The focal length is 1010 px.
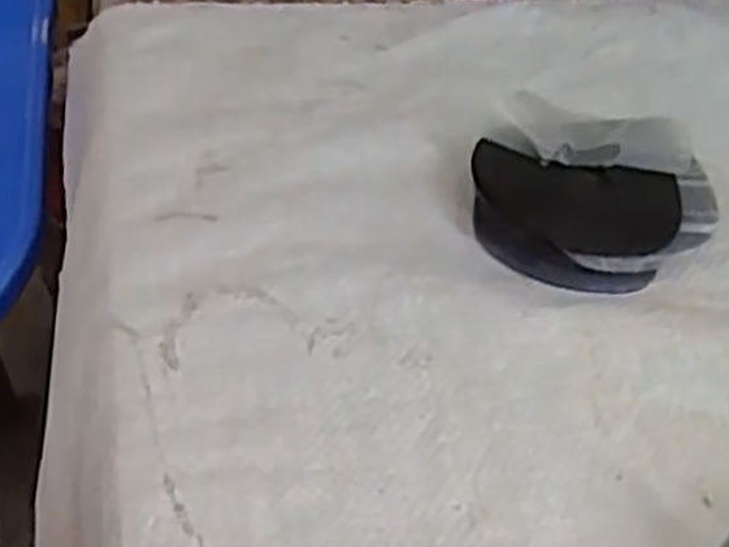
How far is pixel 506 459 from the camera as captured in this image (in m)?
0.336

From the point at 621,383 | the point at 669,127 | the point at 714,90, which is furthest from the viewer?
the point at 714,90

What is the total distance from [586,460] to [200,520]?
0.415ft

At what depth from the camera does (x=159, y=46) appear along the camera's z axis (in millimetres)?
466

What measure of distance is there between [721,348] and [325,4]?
267 millimetres

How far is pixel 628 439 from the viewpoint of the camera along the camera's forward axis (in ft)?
1.131

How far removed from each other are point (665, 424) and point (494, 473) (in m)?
0.065

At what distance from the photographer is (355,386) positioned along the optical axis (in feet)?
1.150

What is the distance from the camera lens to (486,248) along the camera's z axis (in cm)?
39.8

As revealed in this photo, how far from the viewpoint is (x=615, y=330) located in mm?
375

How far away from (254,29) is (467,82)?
108 mm

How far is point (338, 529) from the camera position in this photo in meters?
0.311

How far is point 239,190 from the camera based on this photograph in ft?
1.346

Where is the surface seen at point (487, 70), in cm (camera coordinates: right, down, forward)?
(6.0, -9.9, 48.3)

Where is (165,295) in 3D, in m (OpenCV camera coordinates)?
(-0.071, 0.007, 0.365)

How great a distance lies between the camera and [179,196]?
1.319 feet

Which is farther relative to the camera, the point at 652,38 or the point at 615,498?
the point at 652,38

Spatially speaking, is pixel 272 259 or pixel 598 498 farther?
pixel 272 259

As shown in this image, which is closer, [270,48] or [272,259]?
[272,259]

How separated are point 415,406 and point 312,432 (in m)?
0.037

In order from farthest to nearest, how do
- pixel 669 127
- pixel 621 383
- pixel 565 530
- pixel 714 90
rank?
pixel 714 90 → pixel 669 127 → pixel 621 383 → pixel 565 530

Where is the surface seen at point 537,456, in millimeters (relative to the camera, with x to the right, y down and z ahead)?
(57, 60, 338)

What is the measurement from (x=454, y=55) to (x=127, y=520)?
0.922 ft
